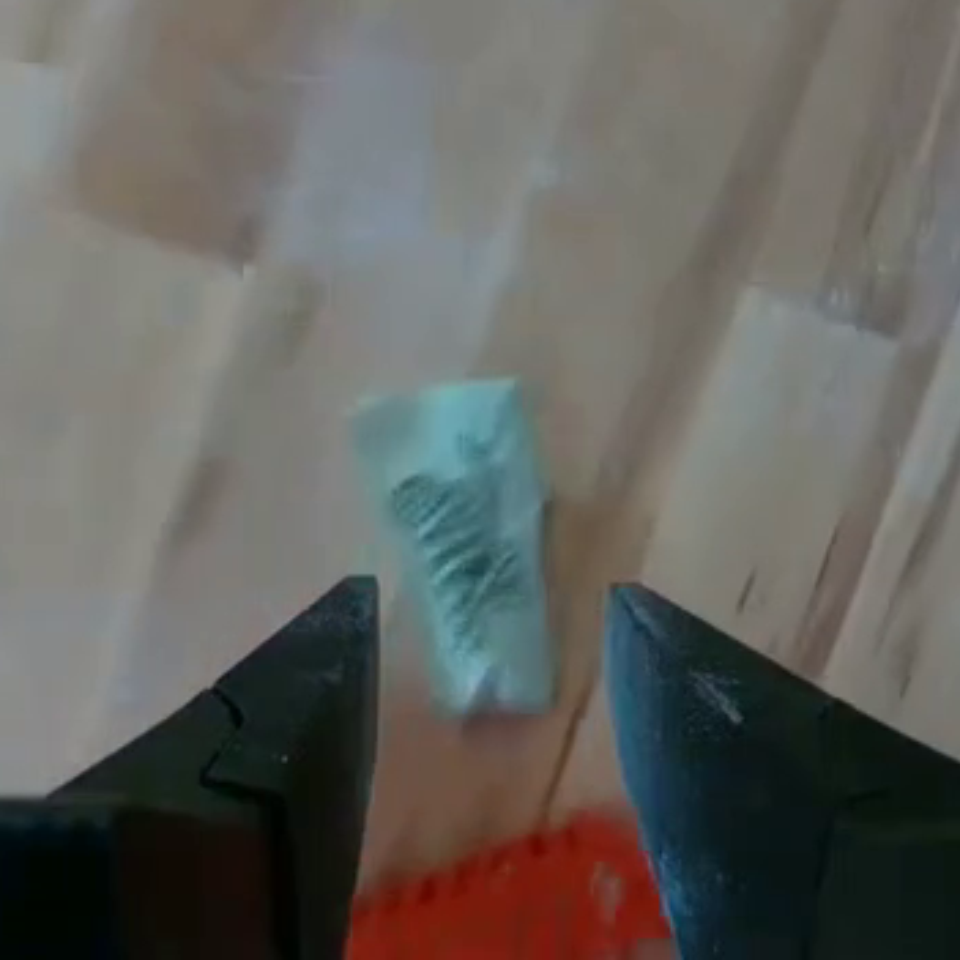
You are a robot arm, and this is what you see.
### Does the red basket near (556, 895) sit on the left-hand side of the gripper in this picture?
nope

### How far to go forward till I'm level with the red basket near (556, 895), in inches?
1.6

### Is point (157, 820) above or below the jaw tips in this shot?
below

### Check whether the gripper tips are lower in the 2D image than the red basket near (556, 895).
nope

